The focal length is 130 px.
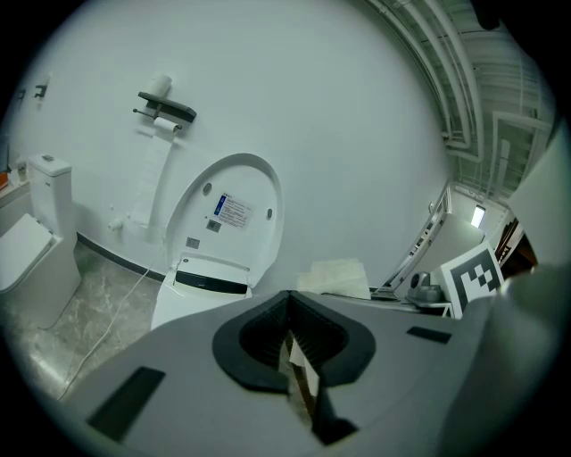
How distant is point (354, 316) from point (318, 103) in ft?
2.766

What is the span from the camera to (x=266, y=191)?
53.8 centimetres

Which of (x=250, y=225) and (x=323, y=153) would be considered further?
(x=323, y=153)

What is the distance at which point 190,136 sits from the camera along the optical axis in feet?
1.515

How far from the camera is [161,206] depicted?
550mm

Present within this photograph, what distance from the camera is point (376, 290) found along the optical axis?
70.16 inches

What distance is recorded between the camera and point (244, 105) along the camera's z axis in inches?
18.48

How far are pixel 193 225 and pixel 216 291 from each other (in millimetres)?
275

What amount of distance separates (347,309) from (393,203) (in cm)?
134.6

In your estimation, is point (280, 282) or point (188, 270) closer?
point (188, 270)

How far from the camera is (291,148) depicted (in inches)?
24.29

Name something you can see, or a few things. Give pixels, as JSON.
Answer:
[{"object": "cloth", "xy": [337, 274]}]

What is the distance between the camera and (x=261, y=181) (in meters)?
0.522

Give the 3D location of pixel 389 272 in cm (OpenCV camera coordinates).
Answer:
(154.3, 67.6, 166.1)

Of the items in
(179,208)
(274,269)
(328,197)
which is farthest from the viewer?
(274,269)

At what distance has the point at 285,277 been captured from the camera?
3.314ft

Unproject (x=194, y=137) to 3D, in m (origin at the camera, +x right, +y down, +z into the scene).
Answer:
(-0.415, -0.410, 0.469)

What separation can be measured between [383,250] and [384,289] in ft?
4.724
